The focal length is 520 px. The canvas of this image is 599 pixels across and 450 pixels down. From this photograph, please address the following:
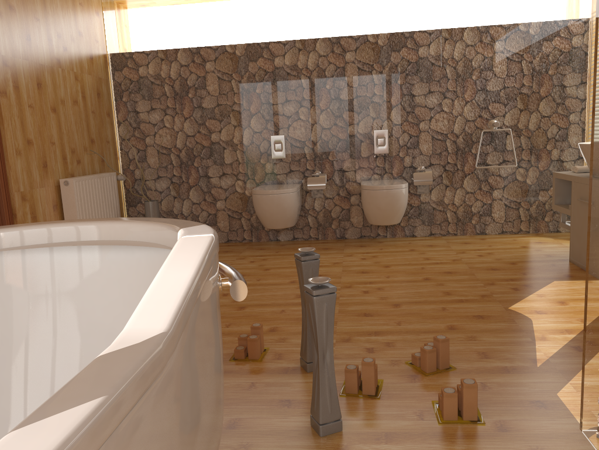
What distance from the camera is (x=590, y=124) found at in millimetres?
4196

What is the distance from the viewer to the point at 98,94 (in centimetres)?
434

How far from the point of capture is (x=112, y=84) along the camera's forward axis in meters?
4.55

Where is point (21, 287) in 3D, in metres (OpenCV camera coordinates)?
(-0.77, 0.17, 1.44)

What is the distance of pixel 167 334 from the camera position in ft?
2.72

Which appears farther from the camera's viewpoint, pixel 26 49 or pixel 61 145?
pixel 61 145

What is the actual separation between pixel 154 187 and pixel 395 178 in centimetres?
214

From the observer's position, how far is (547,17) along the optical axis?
13.4 feet

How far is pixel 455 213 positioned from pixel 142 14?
3.16 metres

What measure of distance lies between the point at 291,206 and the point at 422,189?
43.1 inches

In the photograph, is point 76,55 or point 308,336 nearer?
point 308,336

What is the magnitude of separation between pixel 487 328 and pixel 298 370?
0.93 m

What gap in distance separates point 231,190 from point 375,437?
329 cm

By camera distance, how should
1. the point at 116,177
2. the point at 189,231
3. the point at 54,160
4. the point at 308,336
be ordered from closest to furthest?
1. the point at 189,231
2. the point at 308,336
3. the point at 54,160
4. the point at 116,177

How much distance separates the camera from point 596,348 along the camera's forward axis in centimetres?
142

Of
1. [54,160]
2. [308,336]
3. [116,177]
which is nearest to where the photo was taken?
[308,336]

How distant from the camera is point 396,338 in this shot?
2.29 m

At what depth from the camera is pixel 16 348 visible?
143 cm

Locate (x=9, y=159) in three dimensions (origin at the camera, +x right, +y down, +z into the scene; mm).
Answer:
(-1785, -405, 3195)

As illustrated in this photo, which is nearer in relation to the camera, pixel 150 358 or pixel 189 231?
pixel 150 358

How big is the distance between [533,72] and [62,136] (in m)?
3.68

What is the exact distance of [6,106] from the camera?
10.4 ft

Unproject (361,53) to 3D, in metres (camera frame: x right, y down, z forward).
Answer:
(0.51, -1.42, 4.29)
